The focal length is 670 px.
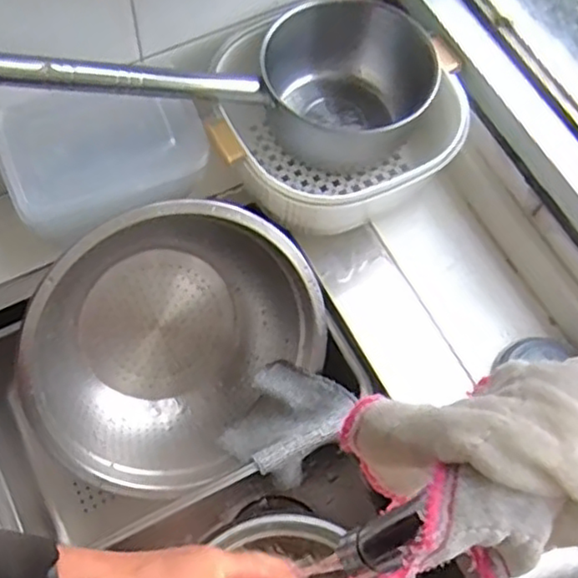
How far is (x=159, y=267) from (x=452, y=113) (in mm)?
325

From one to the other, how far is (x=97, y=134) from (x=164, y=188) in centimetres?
8.1

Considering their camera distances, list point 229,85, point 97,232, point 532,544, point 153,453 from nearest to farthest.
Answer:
point 532,544
point 97,232
point 229,85
point 153,453

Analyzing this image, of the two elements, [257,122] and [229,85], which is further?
[257,122]

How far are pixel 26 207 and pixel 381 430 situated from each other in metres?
0.410

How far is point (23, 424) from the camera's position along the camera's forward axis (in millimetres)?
692

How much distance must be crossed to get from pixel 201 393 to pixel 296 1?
417 mm

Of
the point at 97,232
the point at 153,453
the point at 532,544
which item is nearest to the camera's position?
the point at 532,544

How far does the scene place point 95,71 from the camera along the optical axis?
0.550 metres

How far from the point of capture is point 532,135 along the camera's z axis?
25.56 inches

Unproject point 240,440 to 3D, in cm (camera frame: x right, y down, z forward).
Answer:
(-5.0, 15.5, 67.8)

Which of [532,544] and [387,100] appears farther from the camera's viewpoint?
[387,100]

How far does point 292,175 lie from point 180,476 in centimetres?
32.5

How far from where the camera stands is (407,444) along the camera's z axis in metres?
0.289

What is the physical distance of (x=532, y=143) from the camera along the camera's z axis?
65.3cm

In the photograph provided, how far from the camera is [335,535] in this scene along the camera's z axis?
68.0 cm

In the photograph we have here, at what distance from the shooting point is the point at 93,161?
0.603m

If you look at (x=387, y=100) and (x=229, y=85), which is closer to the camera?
(x=229, y=85)

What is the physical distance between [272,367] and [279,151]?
222mm

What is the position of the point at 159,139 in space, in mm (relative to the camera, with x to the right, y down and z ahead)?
(-119, -135, 608)

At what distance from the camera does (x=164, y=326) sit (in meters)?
0.698

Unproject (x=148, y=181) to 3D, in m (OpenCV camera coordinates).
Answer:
(-0.127, -0.096, 0.597)

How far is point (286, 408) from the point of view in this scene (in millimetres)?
669
